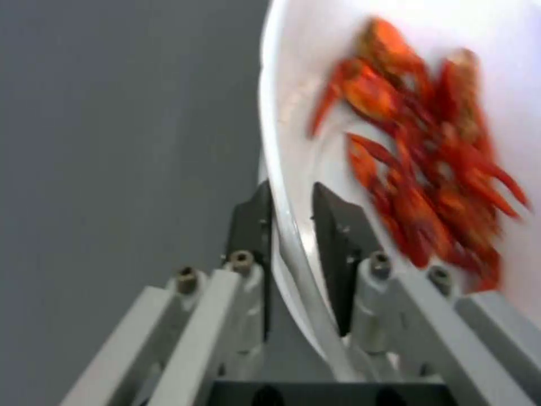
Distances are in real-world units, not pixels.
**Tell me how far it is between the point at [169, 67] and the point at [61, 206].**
Roughly 9.8 cm

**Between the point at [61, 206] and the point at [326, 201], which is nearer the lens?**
The point at [326, 201]

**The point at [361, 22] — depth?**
Roughly 18.6 cm

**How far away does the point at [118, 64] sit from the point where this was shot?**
Roughly 18.5 cm

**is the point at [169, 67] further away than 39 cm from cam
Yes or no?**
No

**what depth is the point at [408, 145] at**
Roughly 19.5 cm

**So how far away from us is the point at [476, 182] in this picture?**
Roughly 17.9 cm

